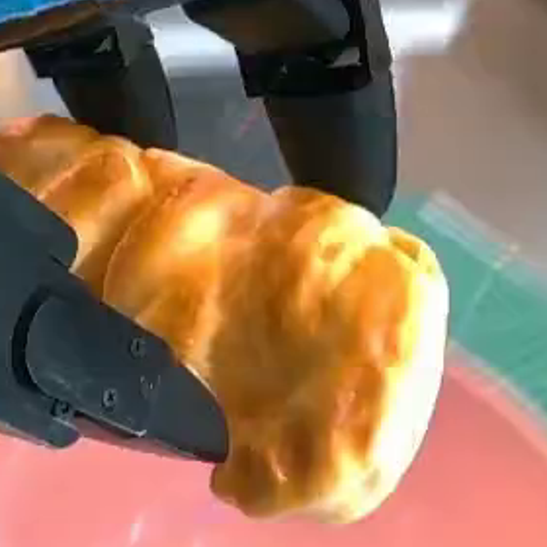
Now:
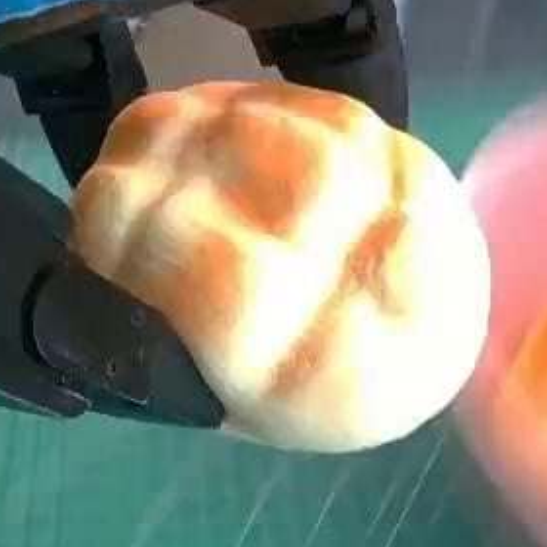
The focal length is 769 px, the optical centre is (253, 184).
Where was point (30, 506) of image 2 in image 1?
out of view
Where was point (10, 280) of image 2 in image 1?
on the gripper
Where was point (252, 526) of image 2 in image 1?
out of view
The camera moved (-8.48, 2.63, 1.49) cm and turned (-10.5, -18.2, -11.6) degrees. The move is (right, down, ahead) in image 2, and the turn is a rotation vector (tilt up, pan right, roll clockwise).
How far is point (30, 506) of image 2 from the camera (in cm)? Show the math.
Match in image 1: out of view, so can't triangulate
Depth by eye ≈ 26.4 cm
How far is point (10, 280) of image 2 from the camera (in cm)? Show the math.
Match in image 1: it moves with the camera, so can't triangulate
Depth by eye ≈ 8.8 cm
